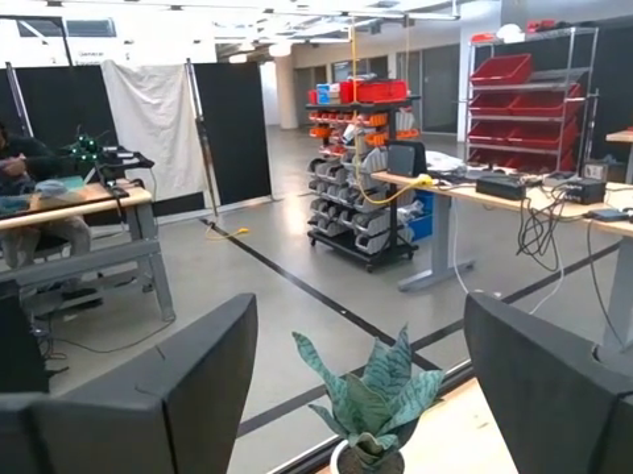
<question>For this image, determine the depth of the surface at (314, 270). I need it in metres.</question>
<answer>3.450</answer>
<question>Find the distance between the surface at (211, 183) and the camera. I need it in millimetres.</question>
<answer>4722</answer>
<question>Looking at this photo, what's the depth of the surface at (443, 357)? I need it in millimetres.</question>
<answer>2250</answer>
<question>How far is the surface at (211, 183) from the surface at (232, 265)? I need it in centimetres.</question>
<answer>140.7</answer>
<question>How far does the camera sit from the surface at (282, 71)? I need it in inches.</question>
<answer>200.1</answer>
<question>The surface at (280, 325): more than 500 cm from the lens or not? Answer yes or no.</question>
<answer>No</answer>
